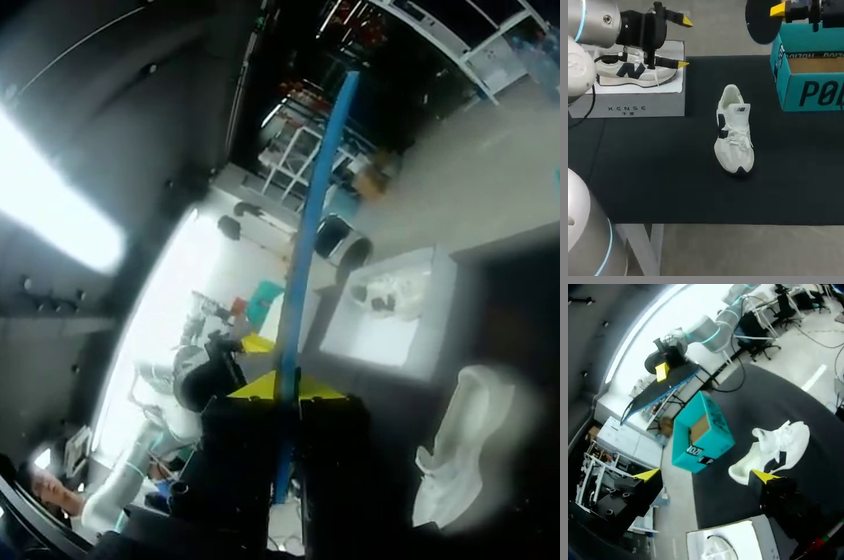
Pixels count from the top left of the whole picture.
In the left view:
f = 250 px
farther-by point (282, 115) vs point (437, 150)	80cm
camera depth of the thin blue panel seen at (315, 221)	10cm
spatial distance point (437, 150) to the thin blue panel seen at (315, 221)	296cm
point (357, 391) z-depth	61cm
